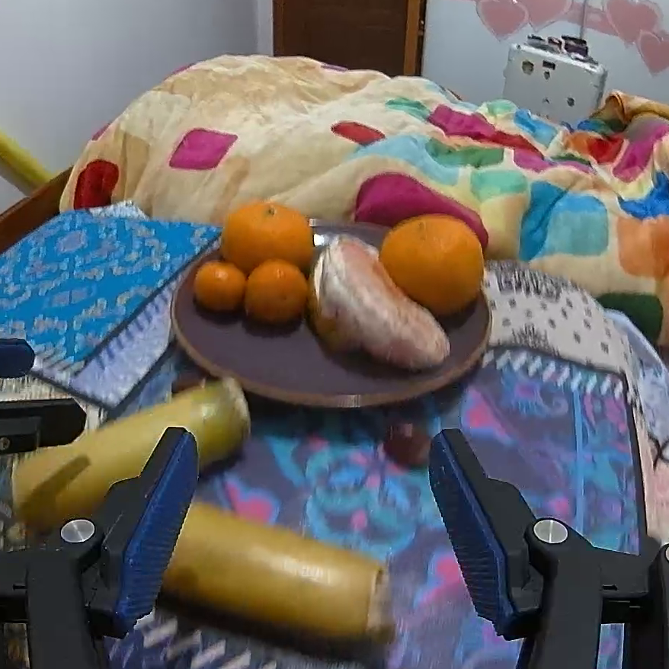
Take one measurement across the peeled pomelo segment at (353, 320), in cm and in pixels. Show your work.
Real size ≈ 5.0 cm
Endpoints: (327, 343), (395, 285)
Apparent size = √((395 - 327)² + (343 - 285)²) = 89 px
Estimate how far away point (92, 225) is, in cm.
40.6
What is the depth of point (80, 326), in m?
0.29
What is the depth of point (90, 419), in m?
0.23
